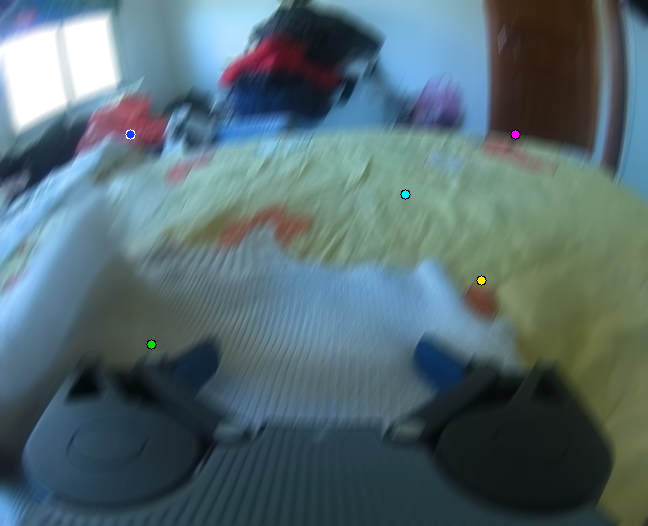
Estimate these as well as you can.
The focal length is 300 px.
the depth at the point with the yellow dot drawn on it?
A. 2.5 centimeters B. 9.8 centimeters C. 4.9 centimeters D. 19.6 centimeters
D
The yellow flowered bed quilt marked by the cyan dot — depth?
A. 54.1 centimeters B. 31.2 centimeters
B
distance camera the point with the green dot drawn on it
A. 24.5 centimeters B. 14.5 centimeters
B
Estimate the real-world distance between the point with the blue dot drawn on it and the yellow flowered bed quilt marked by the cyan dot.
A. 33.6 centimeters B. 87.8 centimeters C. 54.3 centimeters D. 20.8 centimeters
B
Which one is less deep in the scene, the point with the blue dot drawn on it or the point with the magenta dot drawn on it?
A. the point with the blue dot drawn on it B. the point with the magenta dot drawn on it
A
